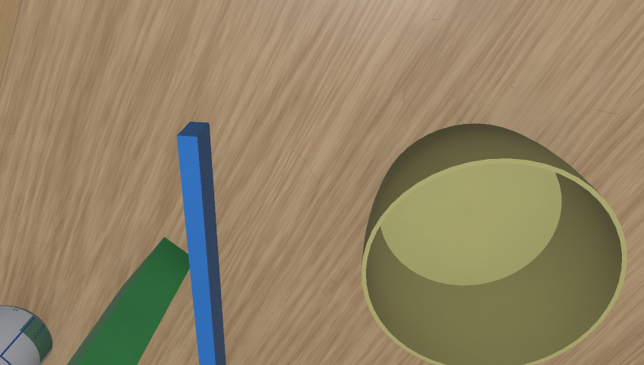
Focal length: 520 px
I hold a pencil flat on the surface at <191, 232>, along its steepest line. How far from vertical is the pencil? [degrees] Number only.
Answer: 90
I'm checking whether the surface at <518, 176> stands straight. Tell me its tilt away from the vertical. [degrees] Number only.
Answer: 90
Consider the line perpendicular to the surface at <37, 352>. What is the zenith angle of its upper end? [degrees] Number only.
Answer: 90
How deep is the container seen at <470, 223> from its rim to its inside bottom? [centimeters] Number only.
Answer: 6.2
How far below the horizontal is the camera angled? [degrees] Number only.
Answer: 64
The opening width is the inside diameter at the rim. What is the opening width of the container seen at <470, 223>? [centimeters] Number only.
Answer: 11.5
